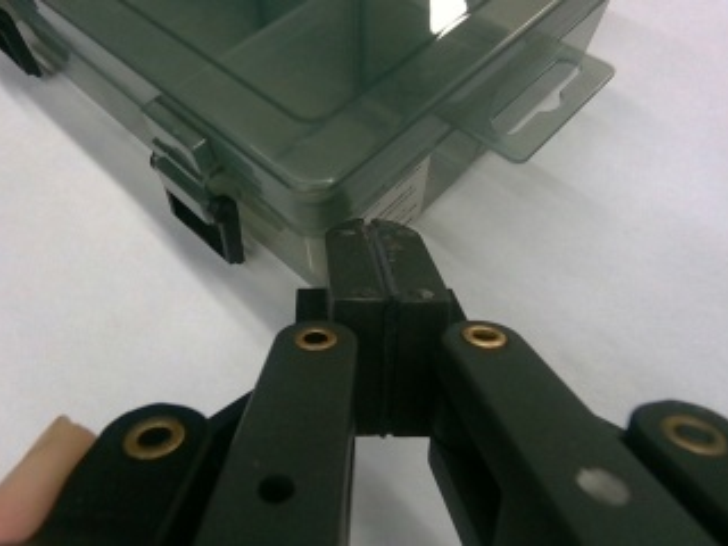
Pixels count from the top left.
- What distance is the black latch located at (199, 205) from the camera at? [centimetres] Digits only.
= 11.5
